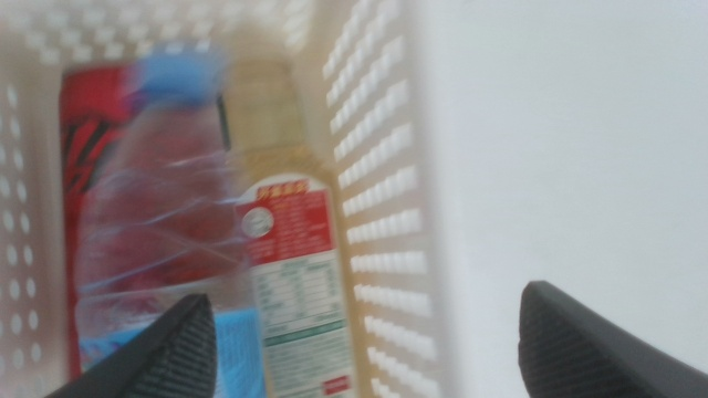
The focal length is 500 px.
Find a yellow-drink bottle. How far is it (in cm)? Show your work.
Location: (281, 221)
Opposite edges: (243, 232), (338, 215)
Size in the image = sqrt((338 - 243)**2 + (232 - 215)**2) = 97 px
Real size ~ 4.4 cm
Depth = focal length * real size / size in the image = 500 * 4.4 / 97 = 22.7 cm
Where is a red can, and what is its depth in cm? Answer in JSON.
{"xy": [90, 122], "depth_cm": 22.6}
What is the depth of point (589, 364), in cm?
8.9
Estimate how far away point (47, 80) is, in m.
0.26
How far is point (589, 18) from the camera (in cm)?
34.7
